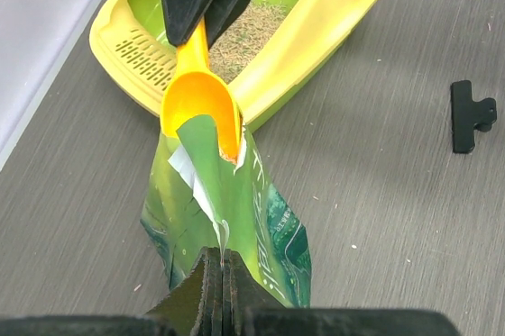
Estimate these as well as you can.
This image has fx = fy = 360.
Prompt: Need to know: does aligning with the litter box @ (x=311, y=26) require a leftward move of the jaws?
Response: No

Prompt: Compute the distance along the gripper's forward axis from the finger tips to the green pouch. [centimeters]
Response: 2.2

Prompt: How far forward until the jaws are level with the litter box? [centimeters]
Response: 31.6

